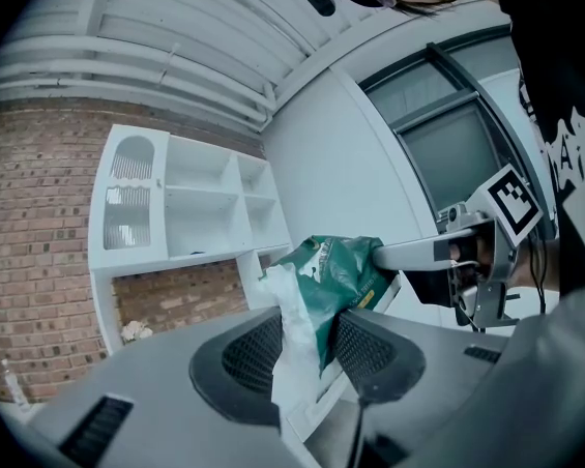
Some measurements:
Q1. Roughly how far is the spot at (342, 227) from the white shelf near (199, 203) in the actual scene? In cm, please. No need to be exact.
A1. 93

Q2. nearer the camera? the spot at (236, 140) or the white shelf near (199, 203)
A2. white shelf near (199, 203)

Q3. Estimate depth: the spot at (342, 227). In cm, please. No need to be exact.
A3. 109

